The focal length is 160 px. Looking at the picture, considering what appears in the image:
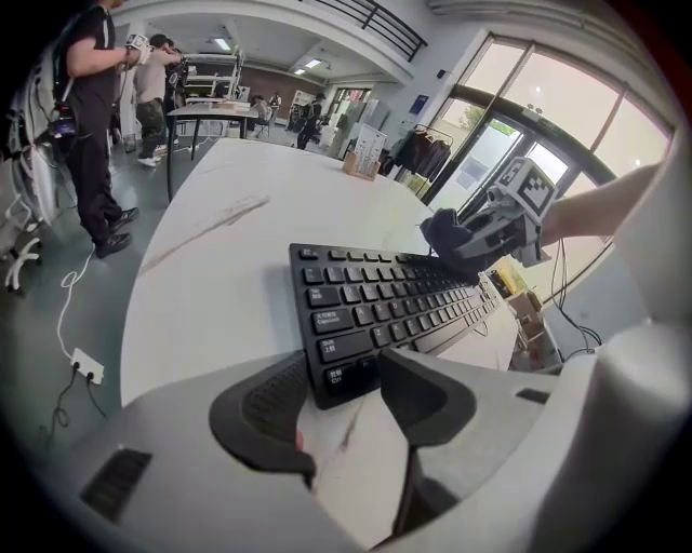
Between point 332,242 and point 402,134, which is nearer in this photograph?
point 332,242

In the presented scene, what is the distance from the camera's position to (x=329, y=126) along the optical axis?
339.5 centimetres

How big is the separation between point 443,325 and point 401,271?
68 mm

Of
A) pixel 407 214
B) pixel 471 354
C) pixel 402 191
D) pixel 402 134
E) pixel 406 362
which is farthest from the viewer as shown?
pixel 402 134

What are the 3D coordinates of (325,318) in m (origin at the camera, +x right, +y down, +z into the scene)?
(-0.011, 0.032, 0.109)

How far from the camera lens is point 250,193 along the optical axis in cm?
19.7

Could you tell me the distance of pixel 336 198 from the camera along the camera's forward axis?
0.937ft

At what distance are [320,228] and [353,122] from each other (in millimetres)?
4653

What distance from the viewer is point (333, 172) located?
0.38 metres

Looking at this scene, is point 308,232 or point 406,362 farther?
point 308,232

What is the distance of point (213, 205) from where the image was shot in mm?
158

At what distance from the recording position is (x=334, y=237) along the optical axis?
20.8cm

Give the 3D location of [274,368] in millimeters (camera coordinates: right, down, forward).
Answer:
(-32, 46, 67)

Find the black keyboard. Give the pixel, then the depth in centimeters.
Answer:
[388,302], 14.4 centimeters

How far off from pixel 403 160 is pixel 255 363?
3.46 meters

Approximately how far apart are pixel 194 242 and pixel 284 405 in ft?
0.52

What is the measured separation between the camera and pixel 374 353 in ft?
0.39

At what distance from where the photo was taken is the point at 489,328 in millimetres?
228
